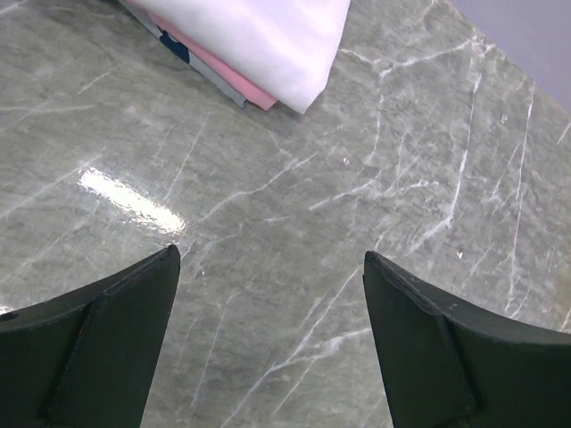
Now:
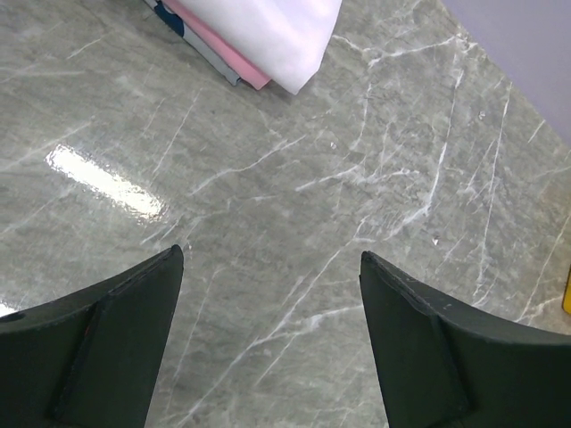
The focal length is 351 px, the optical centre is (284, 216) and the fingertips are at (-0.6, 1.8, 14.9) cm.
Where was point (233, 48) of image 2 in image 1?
[237, 72]
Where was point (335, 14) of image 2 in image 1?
[341, 29]
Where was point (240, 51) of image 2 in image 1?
[244, 74]
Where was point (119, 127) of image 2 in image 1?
[129, 156]
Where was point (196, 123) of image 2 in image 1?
[205, 148]
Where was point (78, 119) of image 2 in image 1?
[90, 151]
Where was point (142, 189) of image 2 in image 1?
[153, 217]
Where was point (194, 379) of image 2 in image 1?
[212, 407]
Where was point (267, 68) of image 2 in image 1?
[272, 89]
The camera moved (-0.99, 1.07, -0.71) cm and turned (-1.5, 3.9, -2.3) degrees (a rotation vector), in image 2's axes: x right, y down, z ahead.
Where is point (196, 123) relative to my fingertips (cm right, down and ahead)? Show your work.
Same point in image 1: (205, 148)
Lens distortion: small
With the camera's turn undone = (205, 148) rotated by (1.5, -3.9, 2.3) degrees = (182, 133)
Shift in x = 182 - 196 = -14 px
Pixels from centre = 182 - 284 = -102 px
Depth = (focal length × move right - pixels from centre × move ahead) / shift = (351 × (-0.99) - (-102) × (-0.71)) / (-14) = (-347.49 - 72.42) / (-14) = -419.91 / (-14) = 30.0 cm
Right of the camera = (x - centre x) × depth / focal length = (196 - 284) × 30.0 / 351 = -7.5 cm
Down from the camera = (y - centre y) × depth / focal length = (123 - 216) × 30.0 / 351 = -7.9 cm
From the fingertips = (right, down, depth) - fingertips = (-7.5, -7.9, 30.0) - (-0.6, 1.8, 14.9) = (-6.9, -9.7, 15.1) cm
Between the fingers? no
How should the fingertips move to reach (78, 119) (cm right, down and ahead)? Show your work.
Same point in image 1: (90, 151)
Lens distortion: small
With the camera's turn undone = (90, 151) rotated by (1.5, -3.9, 2.3) degrees = (59, 130)
Shift in x = 59 - 78 = -19 px
Pixels from centre = 59 - 284 = -225 px
Depth = (focal length × move right - pixels from centre × move ahead) / shift = (351 × (-0.99) - (-225) × (-0.71)) / (-19) = (-347.49 - 159.75) / (-19) = -507.24 / (-19) = 26.7 cm
Right of the camera ≈ -15.8 cm
Down from the camera ≈ -7.5 cm
From the fingertips = (right, down, depth) - fingertips = (-15.8, -7.5, 26.7) - (-0.6, 1.8, 14.9) = (-15.2, -9.3, 11.8) cm
Between the fingers? no
